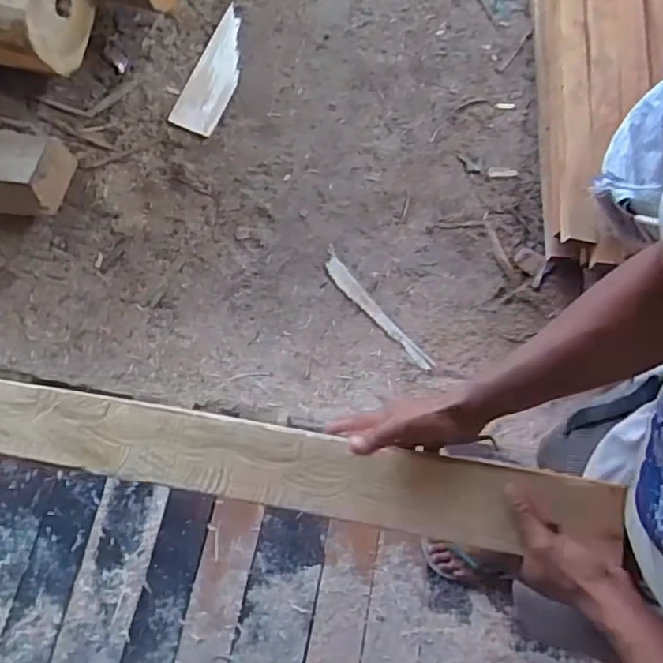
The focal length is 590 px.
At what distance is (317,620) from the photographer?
1395 mm

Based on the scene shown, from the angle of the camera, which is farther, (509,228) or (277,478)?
(509,228)

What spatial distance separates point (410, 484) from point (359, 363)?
1.026 meters

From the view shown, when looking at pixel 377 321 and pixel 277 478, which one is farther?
pixel 377 321

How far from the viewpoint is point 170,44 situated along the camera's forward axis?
6.092ft

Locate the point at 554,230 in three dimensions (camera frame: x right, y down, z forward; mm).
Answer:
(596, -271, 1575)

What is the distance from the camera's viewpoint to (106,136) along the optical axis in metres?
1.767

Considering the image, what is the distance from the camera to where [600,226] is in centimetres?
150.7

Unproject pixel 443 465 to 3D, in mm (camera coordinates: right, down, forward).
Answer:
(115, 138, 606)

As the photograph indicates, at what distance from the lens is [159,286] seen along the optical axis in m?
1.751

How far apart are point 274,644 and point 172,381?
72.0cm

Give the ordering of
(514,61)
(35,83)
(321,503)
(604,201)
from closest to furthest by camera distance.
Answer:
(321,503)
(604,201)
(35,83)
(514,61)

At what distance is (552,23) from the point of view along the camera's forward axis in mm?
1758

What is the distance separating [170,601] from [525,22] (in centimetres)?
197.9

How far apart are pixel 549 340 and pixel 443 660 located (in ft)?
3.595

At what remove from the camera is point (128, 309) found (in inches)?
68.46

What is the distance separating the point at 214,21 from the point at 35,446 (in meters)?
1.724

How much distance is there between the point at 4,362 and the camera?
5.490 ft

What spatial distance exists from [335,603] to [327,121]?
1.355 metres

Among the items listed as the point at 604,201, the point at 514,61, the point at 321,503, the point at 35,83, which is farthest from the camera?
the point at 514,61

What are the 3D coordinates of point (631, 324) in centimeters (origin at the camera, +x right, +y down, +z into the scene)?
(26.4, -0.6, 51.9)

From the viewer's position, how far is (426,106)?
72.09 inches
